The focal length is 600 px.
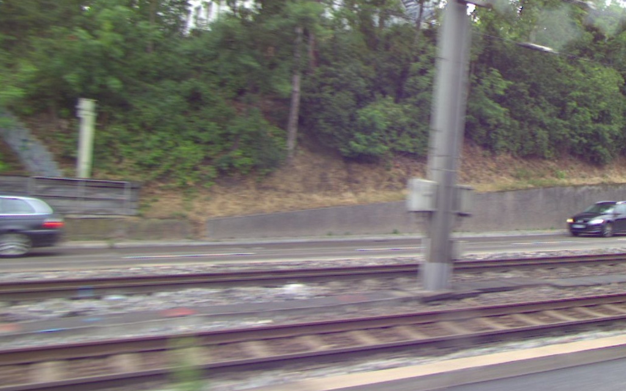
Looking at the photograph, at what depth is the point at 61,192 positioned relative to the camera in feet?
49.9

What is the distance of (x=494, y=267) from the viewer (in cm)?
1106

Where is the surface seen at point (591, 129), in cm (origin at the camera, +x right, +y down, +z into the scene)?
(1489, -339, 3037)

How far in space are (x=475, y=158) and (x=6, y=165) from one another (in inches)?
704

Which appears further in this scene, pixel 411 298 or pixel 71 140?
pixel 71 140

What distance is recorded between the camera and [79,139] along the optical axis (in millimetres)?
18543

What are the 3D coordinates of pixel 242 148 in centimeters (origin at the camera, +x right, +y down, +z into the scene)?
(-241, -159, 2211)

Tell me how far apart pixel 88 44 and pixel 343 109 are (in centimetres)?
861

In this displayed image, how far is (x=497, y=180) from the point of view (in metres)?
25.5

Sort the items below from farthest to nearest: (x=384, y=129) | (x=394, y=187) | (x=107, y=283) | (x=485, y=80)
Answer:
(x=485, y=80) → (x=384, y=129) → (x=394, y=187) → (x=107, y=283)

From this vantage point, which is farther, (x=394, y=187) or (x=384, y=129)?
(x=384, y=129)

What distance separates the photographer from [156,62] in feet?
75.6

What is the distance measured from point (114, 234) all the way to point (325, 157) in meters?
8.41

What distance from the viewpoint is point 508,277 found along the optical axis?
10.1 m

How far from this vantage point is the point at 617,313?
7.34 m

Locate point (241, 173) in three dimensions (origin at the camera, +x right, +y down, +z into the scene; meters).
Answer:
(-2.39, -0.75, 21.64)

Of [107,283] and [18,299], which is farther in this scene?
[107,283]

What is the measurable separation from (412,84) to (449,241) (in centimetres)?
1686

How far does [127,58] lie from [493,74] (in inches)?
585

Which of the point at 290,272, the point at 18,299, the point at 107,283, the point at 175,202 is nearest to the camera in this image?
the point at 18,299

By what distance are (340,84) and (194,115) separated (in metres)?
5.65

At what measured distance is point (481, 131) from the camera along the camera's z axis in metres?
27.9

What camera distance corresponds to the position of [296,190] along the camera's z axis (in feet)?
71.0
